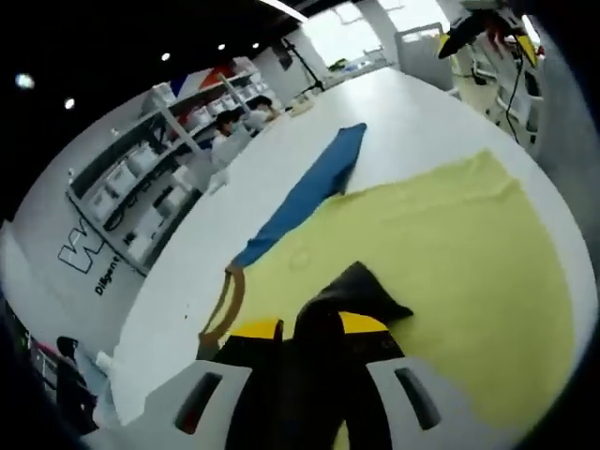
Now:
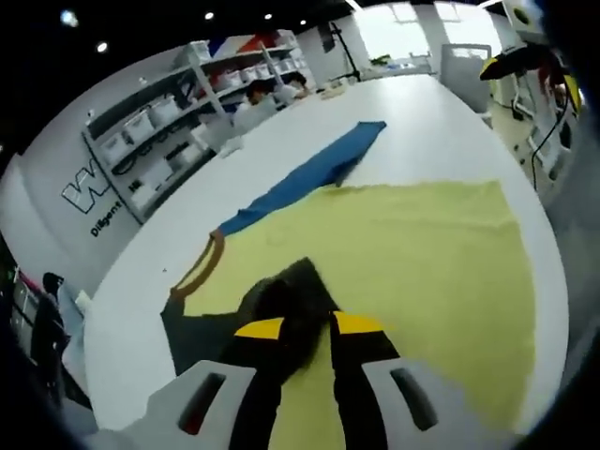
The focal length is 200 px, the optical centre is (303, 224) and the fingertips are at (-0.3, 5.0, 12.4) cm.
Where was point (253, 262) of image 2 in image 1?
[283, 289]
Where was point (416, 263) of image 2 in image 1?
[442, 247]
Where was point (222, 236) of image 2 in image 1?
[239, 270]
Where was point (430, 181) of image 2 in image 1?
[427, 167]
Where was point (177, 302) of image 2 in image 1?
[211, 347]
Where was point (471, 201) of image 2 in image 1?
[469, 175]
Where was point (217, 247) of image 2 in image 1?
[237, 281]
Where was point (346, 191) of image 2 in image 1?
[351, 198]
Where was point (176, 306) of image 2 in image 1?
[211, 351]
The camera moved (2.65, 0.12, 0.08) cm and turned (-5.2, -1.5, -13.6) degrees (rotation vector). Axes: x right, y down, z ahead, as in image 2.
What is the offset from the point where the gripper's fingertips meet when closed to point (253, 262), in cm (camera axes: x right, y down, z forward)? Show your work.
Same point in image 1: (283, 289)
Lens distortion: small
Without the rotation = (283, 289) rotated by (5.2, 1.5, 13.6) degrees = (276, 264)
Parallax in x = 276 - 253 = 23 px
Pixels from centre = 276 - 303 = -27 px
Depth = (focal length * move right - pixels from centre * move ahead) / parallax = (200 * 2.65 - (-27) * 0.08) / 23 = (530 - (-2.16)) / 23 = 532.16 / 23 = 23.1 cm
Right of the camera ~ -6.0 cm
Down from the camera ~ 4.6 cm
Offset = (right, down, depth) - fingertips = (-6.0, 4.6, 23.1) - (-0.3, 5.0, 12.4) = (-5.7, -0.4, 10.7) cm
Would closing now pinch that exact spot? no
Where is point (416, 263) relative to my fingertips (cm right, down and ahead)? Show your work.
Same point in image 1: (442, 247)
Lens distortion: too large to triangulate
Estimated depth ~ 15.4 cm
Right of the camera ~ 10.0 cm
Down from the camera ~ 3.5 cm
Offset = (right, down, depth) - fingertips = (10.0, 3.5, 15.4) - (-0.3, 5.0, 12.4) = (10.3, -1.5, 3.0) cm
Would closing now pinch that exact spot? no
